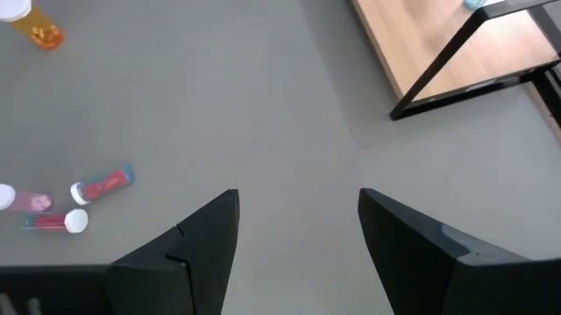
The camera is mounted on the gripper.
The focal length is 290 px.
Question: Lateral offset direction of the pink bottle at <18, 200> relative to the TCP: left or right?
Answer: left

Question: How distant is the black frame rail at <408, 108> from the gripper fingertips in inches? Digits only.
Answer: 11.2

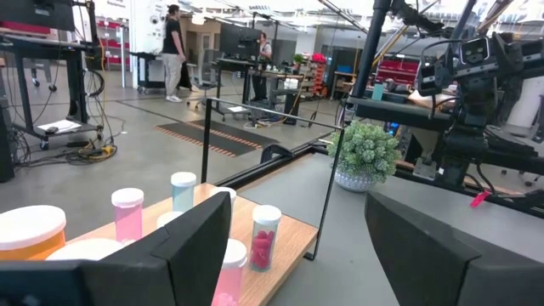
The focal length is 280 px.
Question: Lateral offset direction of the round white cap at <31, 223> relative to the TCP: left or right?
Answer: left

